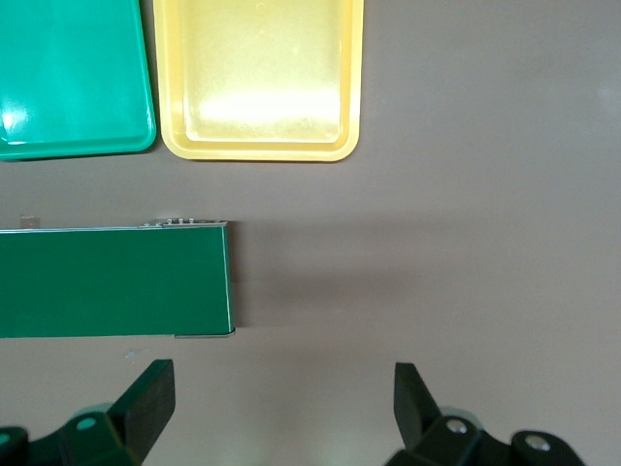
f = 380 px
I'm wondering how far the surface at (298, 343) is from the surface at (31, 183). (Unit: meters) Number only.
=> 0.464
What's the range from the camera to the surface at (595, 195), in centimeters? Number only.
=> 54.5
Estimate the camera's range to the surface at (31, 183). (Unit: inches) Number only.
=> 21.4
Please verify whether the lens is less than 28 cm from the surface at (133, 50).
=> No.
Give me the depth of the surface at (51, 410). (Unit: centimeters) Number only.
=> 62.1
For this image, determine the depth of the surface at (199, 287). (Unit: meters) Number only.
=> 0.507
